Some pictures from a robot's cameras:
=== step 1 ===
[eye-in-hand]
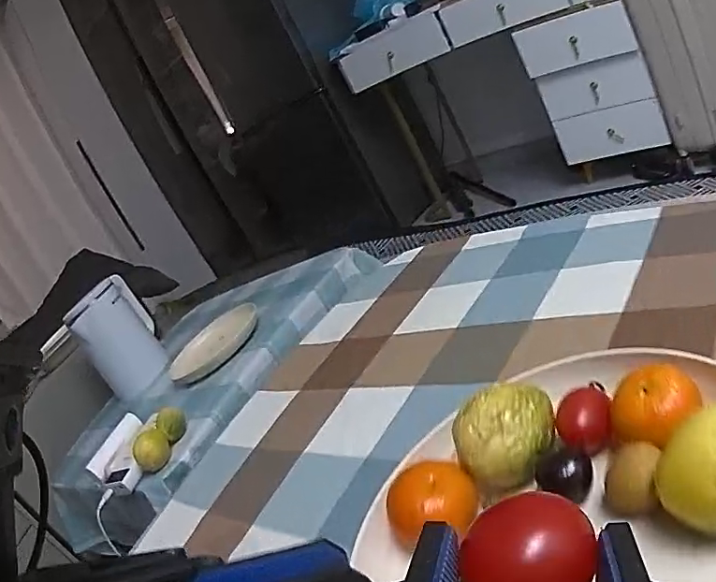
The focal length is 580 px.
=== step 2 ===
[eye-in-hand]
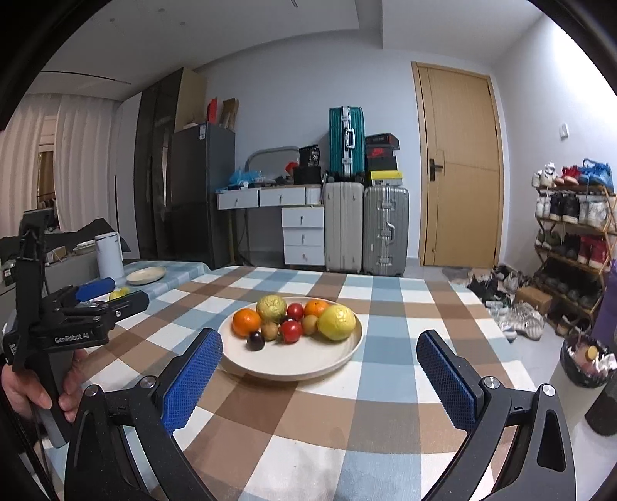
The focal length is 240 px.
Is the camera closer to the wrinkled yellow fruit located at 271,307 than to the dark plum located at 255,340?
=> no
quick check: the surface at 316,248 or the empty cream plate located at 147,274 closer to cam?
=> the empty cream plate located at 147,274
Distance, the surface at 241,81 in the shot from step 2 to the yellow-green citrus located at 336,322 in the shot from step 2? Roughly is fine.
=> 12 feet
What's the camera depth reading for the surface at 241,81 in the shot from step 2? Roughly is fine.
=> 8 feet
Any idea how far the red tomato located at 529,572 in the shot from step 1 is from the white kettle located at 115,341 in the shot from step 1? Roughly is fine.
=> 4 feet
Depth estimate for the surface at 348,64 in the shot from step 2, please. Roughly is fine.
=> 7 feet
